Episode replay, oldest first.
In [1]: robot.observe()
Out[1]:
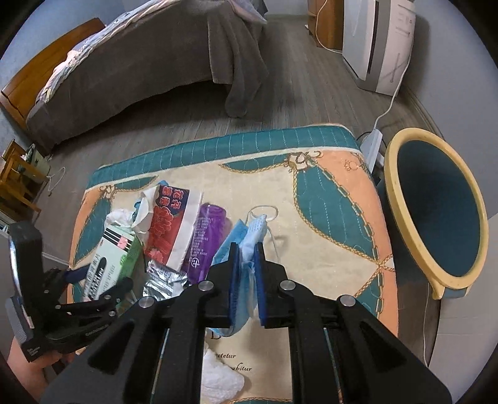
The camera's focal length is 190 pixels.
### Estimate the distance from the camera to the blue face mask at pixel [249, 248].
approx. 113 millimetres

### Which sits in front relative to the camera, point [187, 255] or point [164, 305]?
point [164, 305]

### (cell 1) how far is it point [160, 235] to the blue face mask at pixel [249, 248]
approx. 128 millimetres

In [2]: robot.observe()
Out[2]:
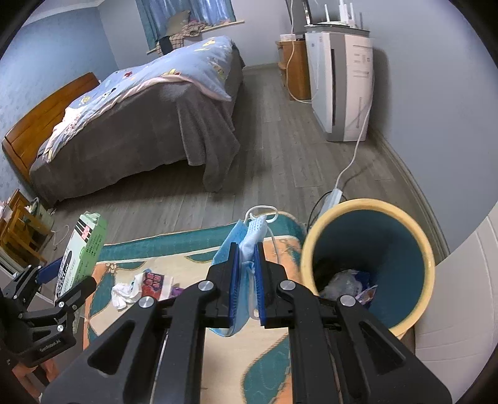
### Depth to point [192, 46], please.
approx. 1250 millimetres

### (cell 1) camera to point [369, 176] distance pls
approx. 216 millimetres

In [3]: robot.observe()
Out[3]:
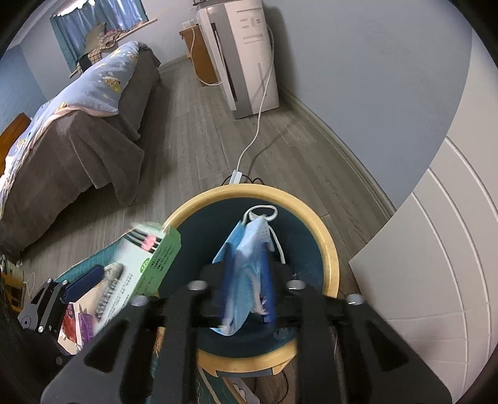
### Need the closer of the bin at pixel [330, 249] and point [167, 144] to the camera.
the bin at pixel [330, 249]

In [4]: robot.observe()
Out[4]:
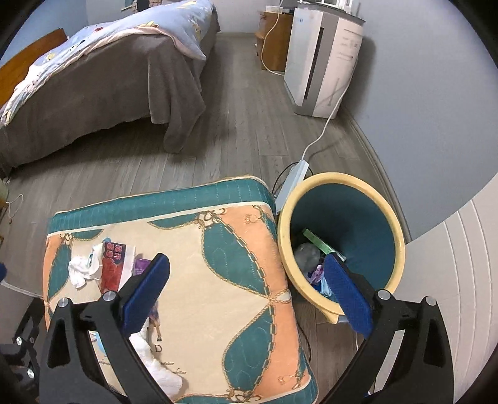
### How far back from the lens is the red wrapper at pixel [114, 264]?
approx. 236 millimetres

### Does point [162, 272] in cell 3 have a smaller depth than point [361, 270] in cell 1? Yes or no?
yes

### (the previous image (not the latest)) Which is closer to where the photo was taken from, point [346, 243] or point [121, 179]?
point [346, 243]

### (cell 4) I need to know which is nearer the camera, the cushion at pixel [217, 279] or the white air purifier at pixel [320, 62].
the cushion

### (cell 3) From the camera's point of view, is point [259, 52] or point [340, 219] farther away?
point [259, 52]

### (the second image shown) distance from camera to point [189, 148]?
approx. 655 millimetres

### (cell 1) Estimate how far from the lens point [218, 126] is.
approx. 647 millimetres

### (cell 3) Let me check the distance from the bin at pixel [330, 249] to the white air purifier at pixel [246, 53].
approx. 761 millimetres

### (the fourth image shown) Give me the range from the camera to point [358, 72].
approx. 640 millimetres

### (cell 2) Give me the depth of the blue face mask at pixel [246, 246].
approx. 114 millimetres

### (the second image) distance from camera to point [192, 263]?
approx. 342 millimetres

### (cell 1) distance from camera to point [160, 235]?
approx. 197 millimetres

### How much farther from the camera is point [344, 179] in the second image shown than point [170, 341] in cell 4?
494 millimetres

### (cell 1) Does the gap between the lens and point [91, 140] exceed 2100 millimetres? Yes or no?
no

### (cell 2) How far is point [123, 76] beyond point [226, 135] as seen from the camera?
approx. 639 millimetres

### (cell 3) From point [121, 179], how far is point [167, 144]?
approx. 316 millimetres

